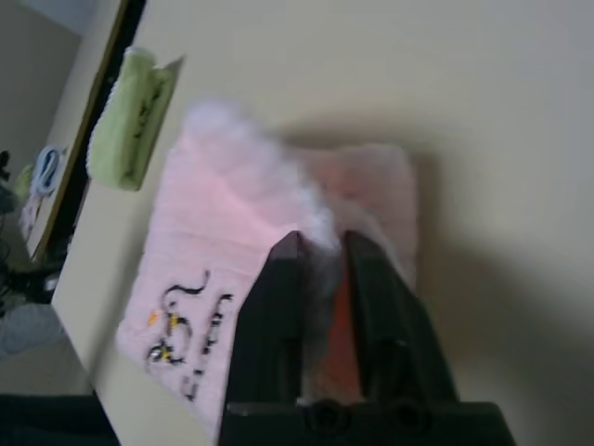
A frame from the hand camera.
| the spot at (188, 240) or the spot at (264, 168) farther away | spot at (188, 240) |
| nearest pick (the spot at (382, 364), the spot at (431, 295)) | spot at (382, 364) |
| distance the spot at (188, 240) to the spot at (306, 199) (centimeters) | 7 |
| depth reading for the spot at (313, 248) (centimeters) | 12 |
